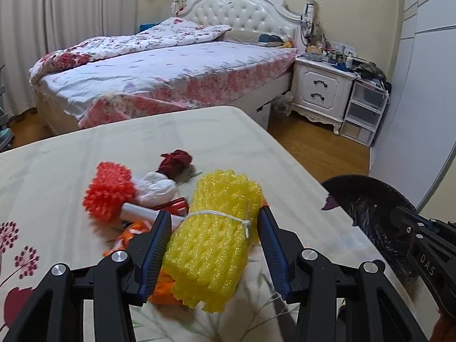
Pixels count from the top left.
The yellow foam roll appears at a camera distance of 3.9 in.
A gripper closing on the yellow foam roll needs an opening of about 1.5 in.
